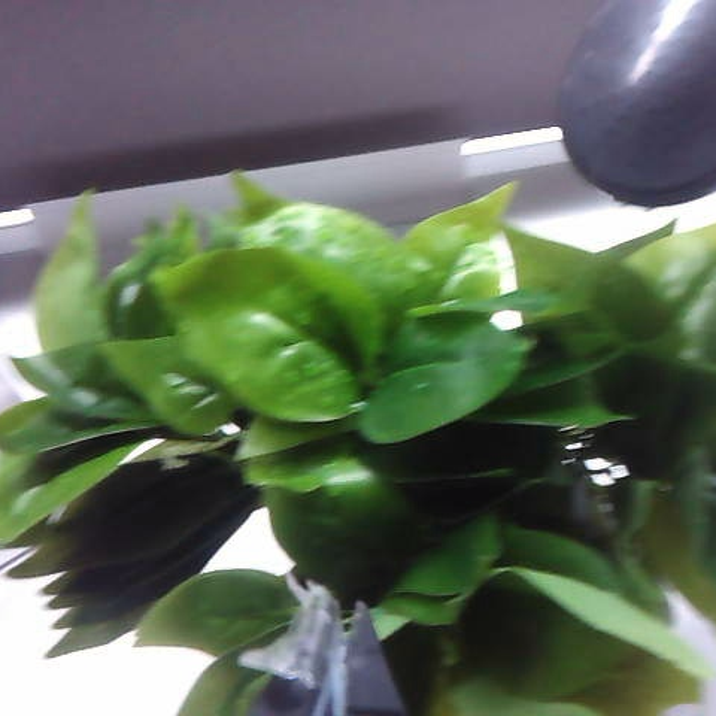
### Suppose you drive the end effector forward by 9 cm. Would you still come up short of the leaves at (364, 372)?
A: No
B: Yes
B

